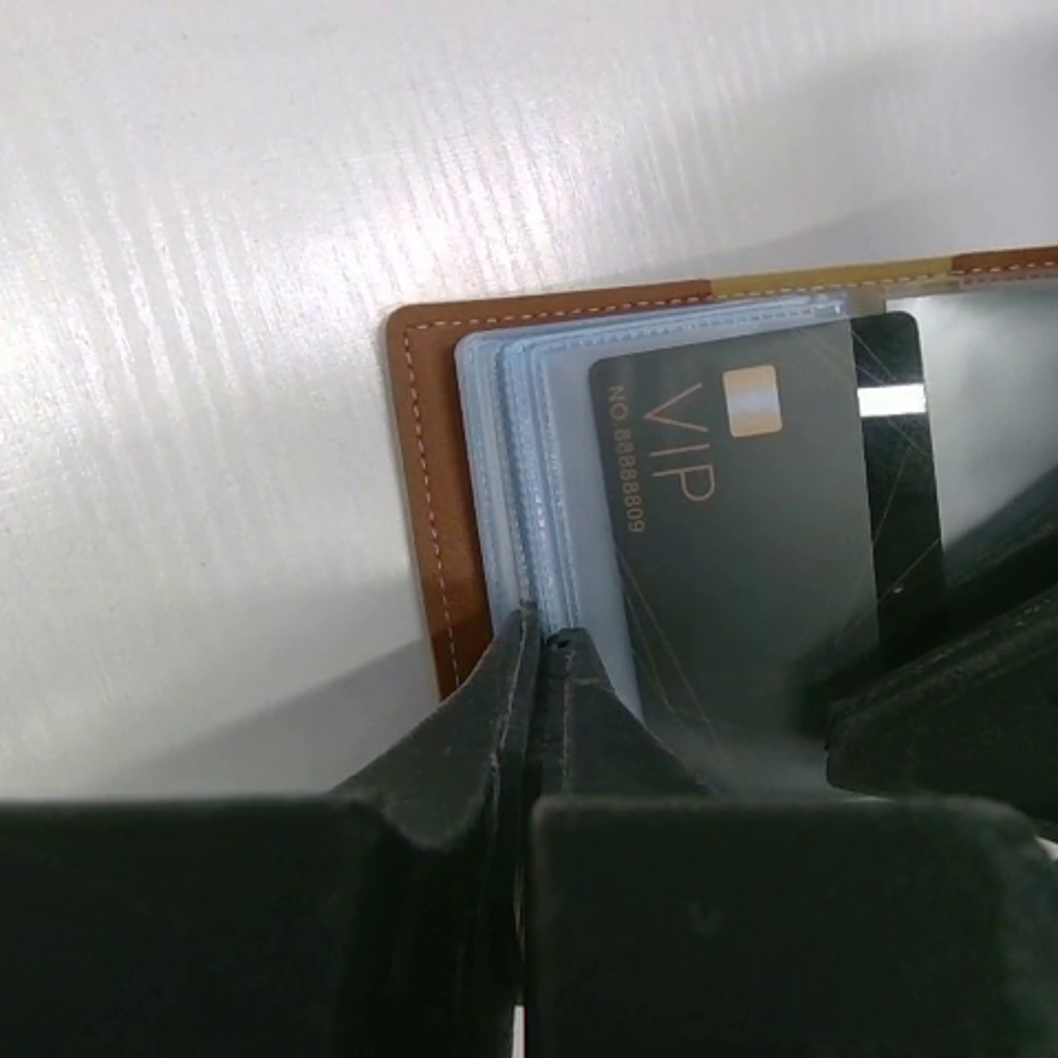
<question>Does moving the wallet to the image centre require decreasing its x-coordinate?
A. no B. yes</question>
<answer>B.</answer>
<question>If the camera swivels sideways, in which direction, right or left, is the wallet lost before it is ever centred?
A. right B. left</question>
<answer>B.</answer>
